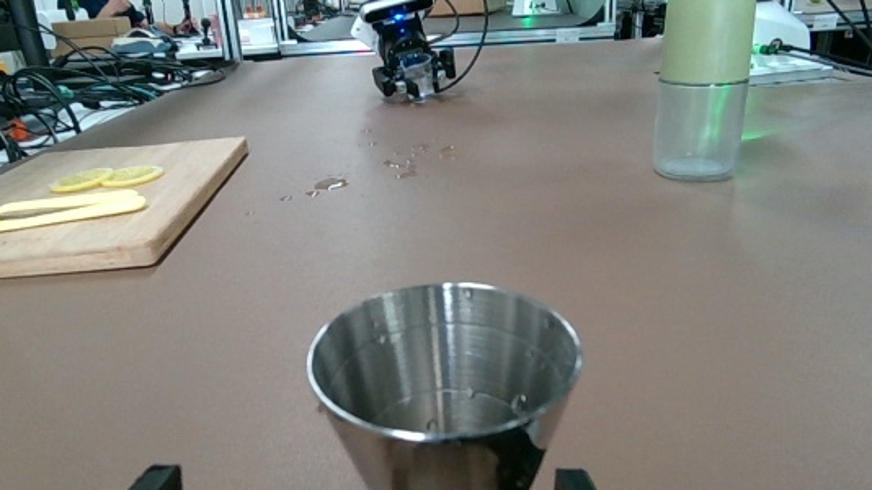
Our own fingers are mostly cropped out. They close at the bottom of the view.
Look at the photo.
> Does the jigger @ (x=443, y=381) lie closer than 0.11 m to the tips of the claw? (yes/no)
yes
